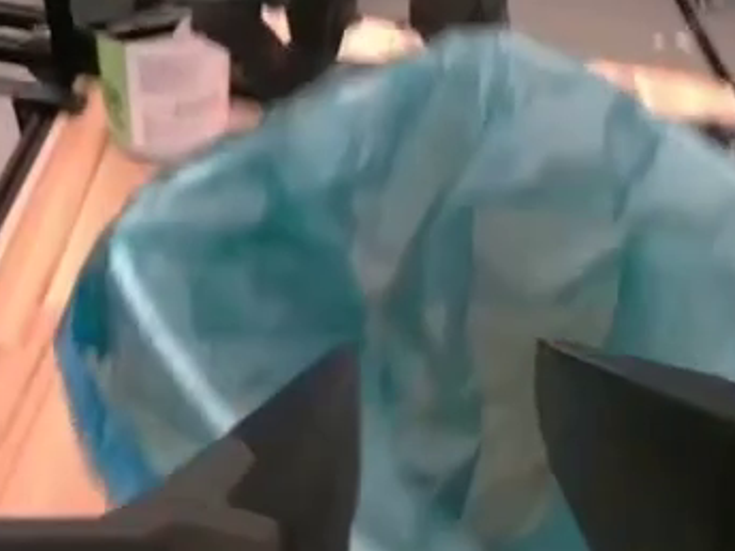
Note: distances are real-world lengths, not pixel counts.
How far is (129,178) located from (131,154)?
0.090 ft

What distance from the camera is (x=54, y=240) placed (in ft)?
1.80

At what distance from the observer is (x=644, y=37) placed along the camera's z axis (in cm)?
251.8

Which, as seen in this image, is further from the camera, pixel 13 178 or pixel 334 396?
pixel 13 178

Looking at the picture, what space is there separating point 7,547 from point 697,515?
5.1 cm

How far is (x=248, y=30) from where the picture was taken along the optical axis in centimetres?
32.2

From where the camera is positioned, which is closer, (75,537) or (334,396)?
(75,537)

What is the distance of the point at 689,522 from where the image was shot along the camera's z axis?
58 mm

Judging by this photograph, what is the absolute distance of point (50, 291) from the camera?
51.9 cm

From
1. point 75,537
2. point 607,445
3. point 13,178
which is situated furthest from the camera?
point 13,178

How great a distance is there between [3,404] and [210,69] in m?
0.30

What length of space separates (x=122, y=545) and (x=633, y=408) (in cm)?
5.8

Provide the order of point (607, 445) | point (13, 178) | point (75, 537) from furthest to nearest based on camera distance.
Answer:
1. point (13, 178)
2. point (607, 445)
3. point (75, 537)

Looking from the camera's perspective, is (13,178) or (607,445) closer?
(607,445)

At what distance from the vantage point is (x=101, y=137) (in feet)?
2.05

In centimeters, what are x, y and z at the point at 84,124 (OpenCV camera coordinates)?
(-25.9, -13.8, 63.1)

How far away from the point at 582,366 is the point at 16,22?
753mm

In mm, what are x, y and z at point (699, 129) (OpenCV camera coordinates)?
(384, -169, 784)

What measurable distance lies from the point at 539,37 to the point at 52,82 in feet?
6.73

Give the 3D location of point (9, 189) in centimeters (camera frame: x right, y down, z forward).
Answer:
(-29.6, -7.2, 57.3)

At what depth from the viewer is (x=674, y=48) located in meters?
2.51

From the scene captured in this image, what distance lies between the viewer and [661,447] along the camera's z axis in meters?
0.07

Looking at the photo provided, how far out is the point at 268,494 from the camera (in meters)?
0.07
